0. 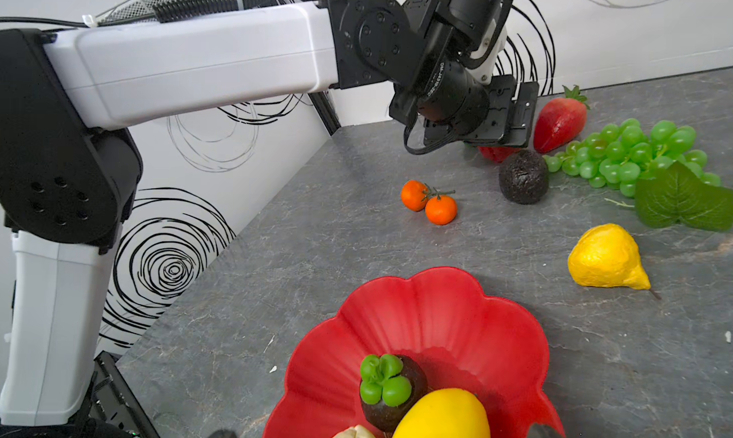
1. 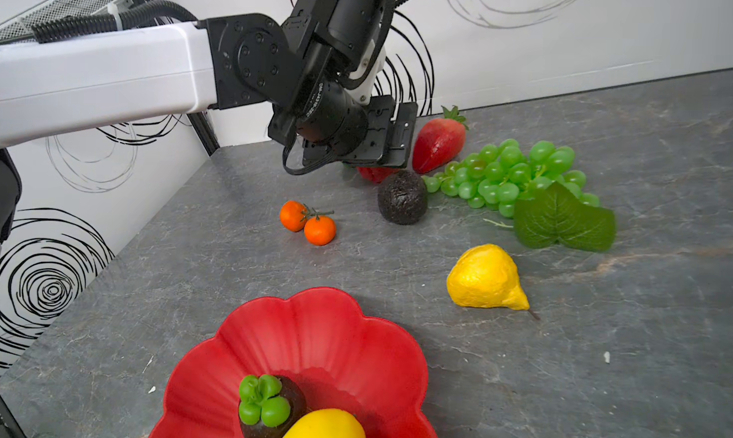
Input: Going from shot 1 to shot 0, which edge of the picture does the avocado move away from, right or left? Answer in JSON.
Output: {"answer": "left"}
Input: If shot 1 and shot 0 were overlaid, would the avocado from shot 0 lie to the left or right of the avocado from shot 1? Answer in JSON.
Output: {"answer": "right"}
